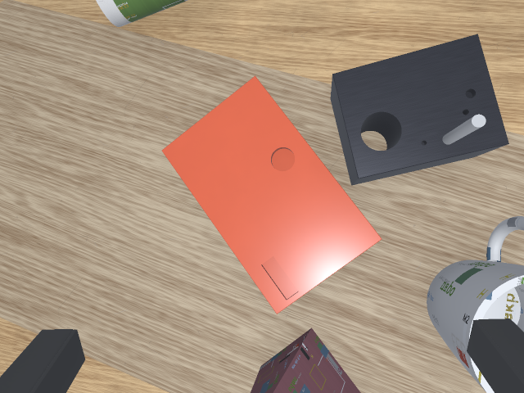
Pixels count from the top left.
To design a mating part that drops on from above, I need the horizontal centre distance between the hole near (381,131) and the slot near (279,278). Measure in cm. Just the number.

15.1

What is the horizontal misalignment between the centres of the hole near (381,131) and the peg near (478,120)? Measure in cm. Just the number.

4.9

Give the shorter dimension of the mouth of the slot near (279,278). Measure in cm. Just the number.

1.4

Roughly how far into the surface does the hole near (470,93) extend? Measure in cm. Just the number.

0.6

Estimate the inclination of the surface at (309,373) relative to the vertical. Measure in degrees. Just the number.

20

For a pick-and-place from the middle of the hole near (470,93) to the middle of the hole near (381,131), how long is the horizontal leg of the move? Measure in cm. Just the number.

7.0

